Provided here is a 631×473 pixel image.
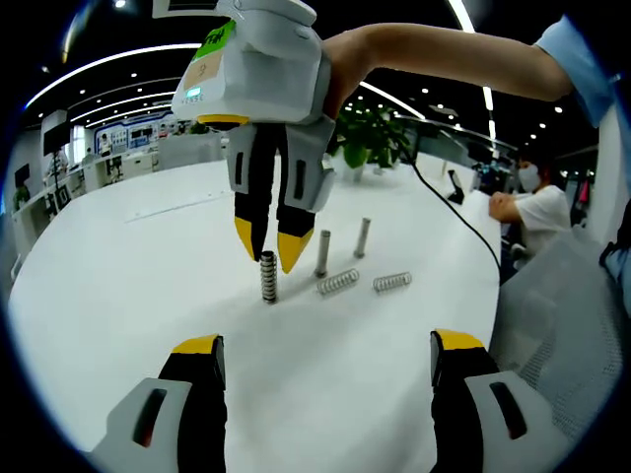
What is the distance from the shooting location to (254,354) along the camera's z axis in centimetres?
15.4

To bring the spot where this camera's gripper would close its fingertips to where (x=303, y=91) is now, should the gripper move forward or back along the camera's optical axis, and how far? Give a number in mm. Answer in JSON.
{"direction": "back", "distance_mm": 32}

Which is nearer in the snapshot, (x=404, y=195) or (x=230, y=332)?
(x=230, y=332)

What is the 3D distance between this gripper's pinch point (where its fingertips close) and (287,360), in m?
0.067

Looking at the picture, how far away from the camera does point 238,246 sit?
294mm

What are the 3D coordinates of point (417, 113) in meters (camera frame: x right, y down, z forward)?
(2.622, -3.527, 4.673)

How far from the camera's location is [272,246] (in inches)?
12.07

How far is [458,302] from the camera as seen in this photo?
23.5cm

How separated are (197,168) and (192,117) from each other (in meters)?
0.914

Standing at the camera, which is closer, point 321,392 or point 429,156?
point 321,392

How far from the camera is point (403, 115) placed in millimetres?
4851

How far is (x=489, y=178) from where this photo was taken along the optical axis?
3.454 meters

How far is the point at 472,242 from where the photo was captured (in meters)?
0.415

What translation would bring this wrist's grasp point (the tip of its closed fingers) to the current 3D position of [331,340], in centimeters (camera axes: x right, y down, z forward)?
(0.4, 3.5, 6.3)

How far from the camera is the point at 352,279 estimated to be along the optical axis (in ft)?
0.833

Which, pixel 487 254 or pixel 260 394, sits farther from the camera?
pixel 487 254

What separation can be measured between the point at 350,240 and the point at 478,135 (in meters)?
6.000

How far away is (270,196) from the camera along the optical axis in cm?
17.9

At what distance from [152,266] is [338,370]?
271 millimetres

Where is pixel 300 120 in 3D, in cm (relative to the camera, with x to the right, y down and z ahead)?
(-1.3, -6.5, 10.1)

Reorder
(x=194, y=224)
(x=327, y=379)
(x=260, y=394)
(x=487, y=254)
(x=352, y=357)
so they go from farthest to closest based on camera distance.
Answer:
(x=487, y=254), (x=194, y=224), (x=352, y=357), (x=327, y=379), (x=260, y=394)

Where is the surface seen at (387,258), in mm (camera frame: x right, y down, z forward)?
(99, 30, 314)

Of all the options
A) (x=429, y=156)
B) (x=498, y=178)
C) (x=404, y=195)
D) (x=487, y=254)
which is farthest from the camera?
(x=498, y=178)

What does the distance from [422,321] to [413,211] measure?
16.13 inches

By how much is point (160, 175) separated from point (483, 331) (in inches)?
42.63

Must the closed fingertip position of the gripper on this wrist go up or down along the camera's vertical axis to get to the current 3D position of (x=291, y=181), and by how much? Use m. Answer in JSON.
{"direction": "up", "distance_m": 0.099}

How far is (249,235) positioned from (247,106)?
0.121m
